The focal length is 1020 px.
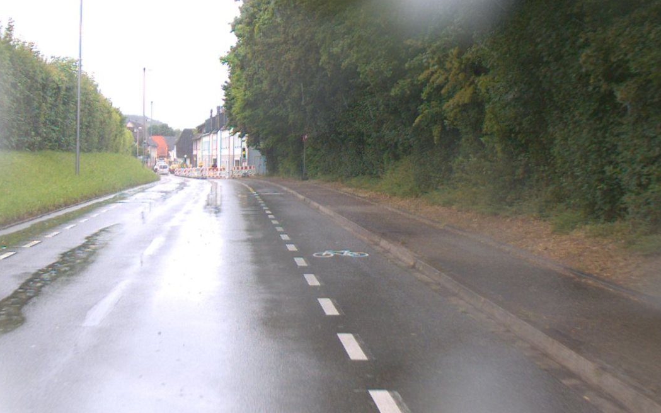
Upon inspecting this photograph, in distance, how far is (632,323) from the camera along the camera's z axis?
8584mm

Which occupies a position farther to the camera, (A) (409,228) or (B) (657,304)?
(A) (409,228)

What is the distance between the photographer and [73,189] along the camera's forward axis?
31.5 m

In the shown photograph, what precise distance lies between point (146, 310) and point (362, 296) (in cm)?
236

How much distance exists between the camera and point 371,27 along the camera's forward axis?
949 inches

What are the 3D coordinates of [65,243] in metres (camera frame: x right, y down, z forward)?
(-4.21, 0.57, 16.04)

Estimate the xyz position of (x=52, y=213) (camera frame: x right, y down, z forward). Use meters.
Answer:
(-6.90, 0.17, 24.96)

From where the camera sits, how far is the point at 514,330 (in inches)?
341

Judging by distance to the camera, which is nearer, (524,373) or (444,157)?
(524,373)

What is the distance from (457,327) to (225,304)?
8.12ft

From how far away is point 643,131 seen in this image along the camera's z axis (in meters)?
12.7

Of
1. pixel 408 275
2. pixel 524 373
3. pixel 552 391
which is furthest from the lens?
pixel 408 275

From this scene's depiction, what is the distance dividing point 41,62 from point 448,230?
26.7 m

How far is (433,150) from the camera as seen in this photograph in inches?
1029

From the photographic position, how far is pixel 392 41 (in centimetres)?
2369

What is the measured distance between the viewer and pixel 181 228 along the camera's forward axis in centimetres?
1969

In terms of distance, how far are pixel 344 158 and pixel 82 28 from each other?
36.8ft

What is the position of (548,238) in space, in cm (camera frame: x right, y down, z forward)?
(314, 43, 1503)

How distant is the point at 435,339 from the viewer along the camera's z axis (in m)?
8.41

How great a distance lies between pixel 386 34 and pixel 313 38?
331 inches

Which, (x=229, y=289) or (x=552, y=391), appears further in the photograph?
(x=229, y=289)

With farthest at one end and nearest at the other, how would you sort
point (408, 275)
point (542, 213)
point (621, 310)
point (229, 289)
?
1. point (542, 213)
2. point (408, 275)
3. point (229, 289)
4. point (621, 310)

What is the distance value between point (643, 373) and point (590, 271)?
5.19 m
